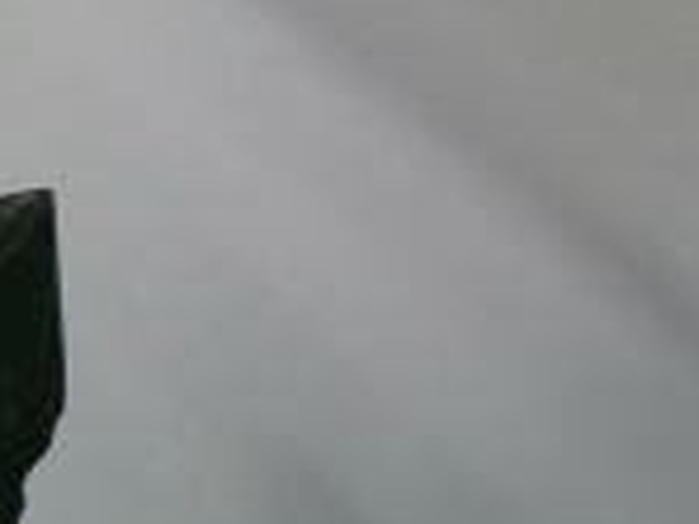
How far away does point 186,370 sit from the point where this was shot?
18.5 cm.
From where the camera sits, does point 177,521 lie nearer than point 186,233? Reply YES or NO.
YES.
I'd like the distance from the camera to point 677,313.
18.6 cm.
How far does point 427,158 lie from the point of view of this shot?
20.7 cm.
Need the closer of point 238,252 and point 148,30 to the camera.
Point 238,252.
